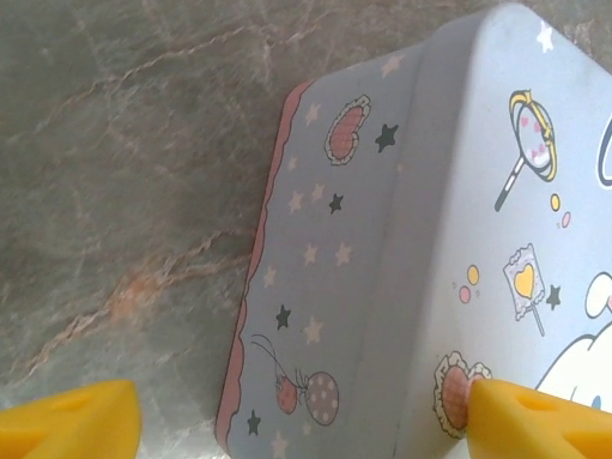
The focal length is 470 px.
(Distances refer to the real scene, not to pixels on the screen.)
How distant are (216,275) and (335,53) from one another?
8.5 centimetres

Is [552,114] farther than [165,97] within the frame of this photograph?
No

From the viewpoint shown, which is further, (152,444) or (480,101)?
(152,444)

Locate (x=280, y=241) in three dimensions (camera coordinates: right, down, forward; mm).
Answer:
(-7, 3, 131)

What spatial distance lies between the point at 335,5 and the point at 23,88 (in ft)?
0.33

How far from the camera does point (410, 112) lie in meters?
0.10

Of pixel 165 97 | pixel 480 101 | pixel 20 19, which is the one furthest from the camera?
pixel 165 97

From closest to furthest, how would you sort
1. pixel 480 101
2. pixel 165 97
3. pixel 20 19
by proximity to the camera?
pixel 480 101
pixel 20 19
pixel 165 97

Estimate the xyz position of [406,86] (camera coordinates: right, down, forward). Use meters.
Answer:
(0.022, -0.031, 0.102)

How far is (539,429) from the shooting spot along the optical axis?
71 millimetres

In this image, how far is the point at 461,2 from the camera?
0.639ft

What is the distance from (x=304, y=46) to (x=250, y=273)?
0.08m

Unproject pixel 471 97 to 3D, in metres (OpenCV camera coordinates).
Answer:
(0.030, -0.024, 0.087)

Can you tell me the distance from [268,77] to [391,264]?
0.08 meters

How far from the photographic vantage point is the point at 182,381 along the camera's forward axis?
0.14 metres

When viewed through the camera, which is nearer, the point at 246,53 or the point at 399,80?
the point at 399,80

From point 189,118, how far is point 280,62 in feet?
0.12

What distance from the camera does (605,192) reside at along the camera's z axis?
11.5 cm

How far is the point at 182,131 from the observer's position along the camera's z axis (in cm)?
13.3

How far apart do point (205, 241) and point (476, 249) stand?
0.08 m

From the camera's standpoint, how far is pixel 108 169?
123 mm

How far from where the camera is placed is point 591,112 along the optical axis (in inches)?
4.27

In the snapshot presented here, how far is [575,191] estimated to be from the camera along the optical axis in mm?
108
